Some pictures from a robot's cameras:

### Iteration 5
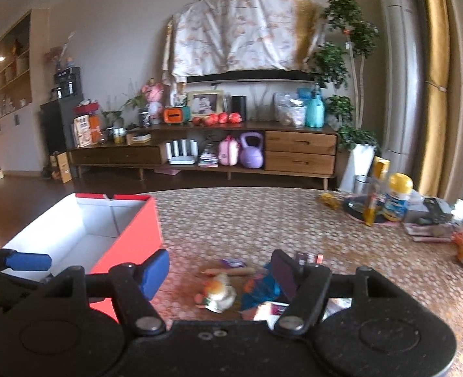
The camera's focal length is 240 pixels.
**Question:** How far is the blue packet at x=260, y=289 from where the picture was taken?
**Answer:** That's 0.29 m.


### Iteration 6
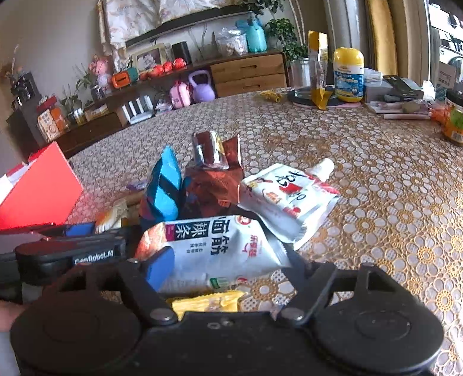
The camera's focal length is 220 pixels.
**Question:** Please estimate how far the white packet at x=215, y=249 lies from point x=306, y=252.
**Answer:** Estimated: 0.07 m.


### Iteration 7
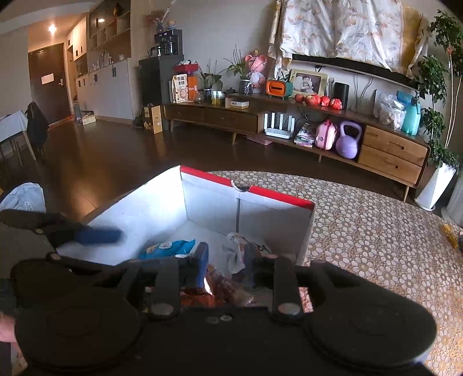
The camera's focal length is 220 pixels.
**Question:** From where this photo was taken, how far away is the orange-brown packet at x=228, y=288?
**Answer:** Its depth is about 0.21 m.

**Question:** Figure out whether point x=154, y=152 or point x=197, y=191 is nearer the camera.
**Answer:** Closer: point x=197, y=191

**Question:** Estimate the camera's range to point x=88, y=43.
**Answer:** Point x=88, y=43 sits about 2.59 m away.

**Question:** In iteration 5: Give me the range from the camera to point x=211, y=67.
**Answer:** Roughly 1.76 m from the viewpoint.

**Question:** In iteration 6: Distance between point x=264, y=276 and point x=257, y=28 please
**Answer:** Around 1.55 m, point to point.

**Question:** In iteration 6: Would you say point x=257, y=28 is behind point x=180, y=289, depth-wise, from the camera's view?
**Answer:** yes

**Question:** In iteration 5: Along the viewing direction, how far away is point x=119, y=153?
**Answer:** About 1.98 m from the camera.

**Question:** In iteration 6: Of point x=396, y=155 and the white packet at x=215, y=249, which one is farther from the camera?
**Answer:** Point x=396, y=155, it's more distant.

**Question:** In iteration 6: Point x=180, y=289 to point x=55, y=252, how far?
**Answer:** The distance is about 0.09 m.

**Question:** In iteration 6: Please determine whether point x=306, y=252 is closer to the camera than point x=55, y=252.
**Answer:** no

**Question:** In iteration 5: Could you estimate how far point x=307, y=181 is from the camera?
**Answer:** Depth: 1.81 m.

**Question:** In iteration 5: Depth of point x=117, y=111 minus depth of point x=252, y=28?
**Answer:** It's 0.67 m deeper.

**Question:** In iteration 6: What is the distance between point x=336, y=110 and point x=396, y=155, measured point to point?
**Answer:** Just about 0.16 m.

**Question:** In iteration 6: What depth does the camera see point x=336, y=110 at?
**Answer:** About 0.36 m from the camera.

